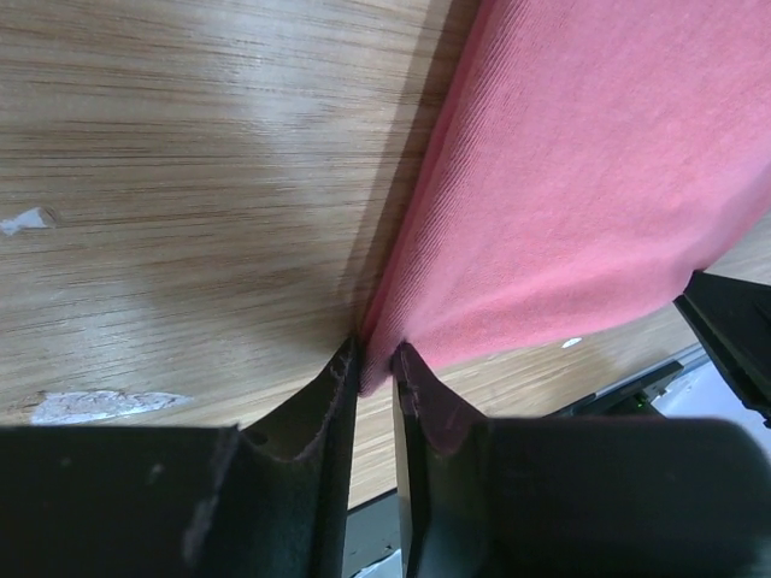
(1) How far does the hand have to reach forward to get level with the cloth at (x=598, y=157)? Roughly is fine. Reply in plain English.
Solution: Close to 4 cm.
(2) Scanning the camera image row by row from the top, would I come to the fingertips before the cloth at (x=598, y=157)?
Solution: No.
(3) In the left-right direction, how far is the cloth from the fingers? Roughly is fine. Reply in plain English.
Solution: Around 7 cm to the right.
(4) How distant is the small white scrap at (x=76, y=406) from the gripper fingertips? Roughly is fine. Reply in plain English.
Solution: 8 cm from the fingertips.
